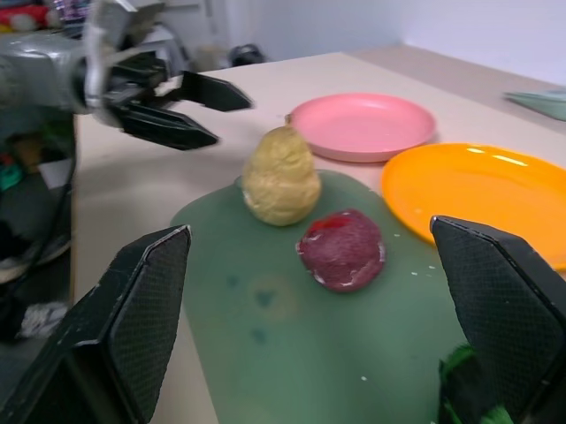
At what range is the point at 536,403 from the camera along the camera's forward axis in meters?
0.062

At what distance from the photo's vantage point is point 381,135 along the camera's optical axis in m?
0.454

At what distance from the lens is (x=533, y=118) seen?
492 mm

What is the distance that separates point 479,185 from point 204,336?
0.993ft

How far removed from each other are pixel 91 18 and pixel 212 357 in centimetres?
24.8

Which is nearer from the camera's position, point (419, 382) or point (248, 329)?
point (419, 382)

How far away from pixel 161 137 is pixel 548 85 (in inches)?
26.27

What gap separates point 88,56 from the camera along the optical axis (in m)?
0.258

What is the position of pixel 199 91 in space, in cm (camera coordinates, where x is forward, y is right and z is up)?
(32.8, -7.6, 11.4)

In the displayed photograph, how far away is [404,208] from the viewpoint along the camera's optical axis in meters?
0.324

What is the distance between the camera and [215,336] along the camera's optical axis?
234 millimetres

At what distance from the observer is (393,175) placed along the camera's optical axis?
1.183 feet

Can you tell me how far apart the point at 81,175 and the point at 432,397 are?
41.8cm

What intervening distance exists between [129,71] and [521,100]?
555mm

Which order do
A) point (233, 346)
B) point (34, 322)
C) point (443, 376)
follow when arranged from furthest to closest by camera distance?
point (34, 322) > point (233, 346) > point (443, 376)

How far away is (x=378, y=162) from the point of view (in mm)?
408

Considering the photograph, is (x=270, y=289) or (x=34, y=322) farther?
(x=34, y=322)

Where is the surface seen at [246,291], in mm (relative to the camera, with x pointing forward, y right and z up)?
(263, -26, -60)

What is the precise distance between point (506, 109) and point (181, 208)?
19.38 inches

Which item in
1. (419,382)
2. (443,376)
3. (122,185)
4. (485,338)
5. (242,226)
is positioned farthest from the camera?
(122,185)

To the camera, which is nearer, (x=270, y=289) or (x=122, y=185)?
(x=270, y=289)

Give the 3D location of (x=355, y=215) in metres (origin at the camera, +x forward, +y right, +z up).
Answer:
(0.245, 0.052, -0.003)

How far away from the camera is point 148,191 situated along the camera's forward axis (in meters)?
0.378
